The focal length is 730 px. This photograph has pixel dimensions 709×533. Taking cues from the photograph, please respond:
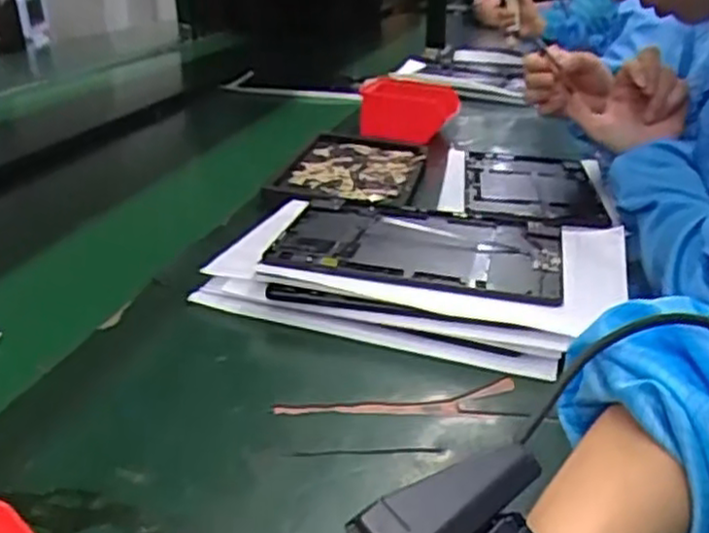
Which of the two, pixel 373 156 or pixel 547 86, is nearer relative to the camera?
pixel 547 86

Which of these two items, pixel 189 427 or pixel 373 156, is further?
pixel 373 156

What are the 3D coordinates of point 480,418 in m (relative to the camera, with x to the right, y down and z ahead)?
(0.080, 0.097, 0.462)

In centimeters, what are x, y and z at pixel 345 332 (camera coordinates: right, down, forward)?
(-0.7, 4.9, 54.6)

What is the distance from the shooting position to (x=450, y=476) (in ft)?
0.865

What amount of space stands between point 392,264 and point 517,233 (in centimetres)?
14.6

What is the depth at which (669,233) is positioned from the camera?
70.1 cm

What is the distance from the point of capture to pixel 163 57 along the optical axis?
1.811 m

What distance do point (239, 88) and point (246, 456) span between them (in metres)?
1.003

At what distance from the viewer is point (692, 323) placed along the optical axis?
12.24 inches

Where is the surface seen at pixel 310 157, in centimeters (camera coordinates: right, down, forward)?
(-5.4, -13.3, 88.2)

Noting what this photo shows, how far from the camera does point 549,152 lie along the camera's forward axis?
3.427ft

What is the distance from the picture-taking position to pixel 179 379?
482 mm

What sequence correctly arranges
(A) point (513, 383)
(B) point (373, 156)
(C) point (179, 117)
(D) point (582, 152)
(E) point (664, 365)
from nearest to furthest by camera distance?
(E) point (664, 365), (A) point (513, 383), (B) point (373, 156), (D) point (582, 152), (C) point (179, 117)

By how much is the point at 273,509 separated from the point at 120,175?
35.00 inches

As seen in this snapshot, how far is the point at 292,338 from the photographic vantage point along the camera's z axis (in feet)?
1.802

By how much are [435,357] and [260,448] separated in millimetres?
157

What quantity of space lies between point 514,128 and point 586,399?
924mm

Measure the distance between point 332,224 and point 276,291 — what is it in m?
0.120

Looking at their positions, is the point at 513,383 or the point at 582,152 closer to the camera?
the point at 513,383

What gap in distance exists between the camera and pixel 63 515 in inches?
14.52

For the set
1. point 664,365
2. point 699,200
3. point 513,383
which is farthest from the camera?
point 699,200

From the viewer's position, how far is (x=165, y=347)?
0.511 m
